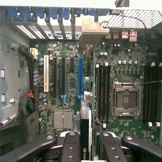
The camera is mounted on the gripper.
Could you check which is nearer to the camera, the card at x=85, y=133 or the open processor socket at x=126, y=98? Answer in a sentence.
Pretty sure it's the card.
Estimate how far from the lens the surface at x=137, y=83 is. Tell me briefly.
Estimated at 332 mm.
Estimate depth: the surface at x=35, y=79. Tell me briefly.
Depth: 316 mm.
What's the z-distance of the surface at x=110, y=123 from the camera? Answer in a sentence.
The camera is 335 mm from the surface at x=110, y=123.
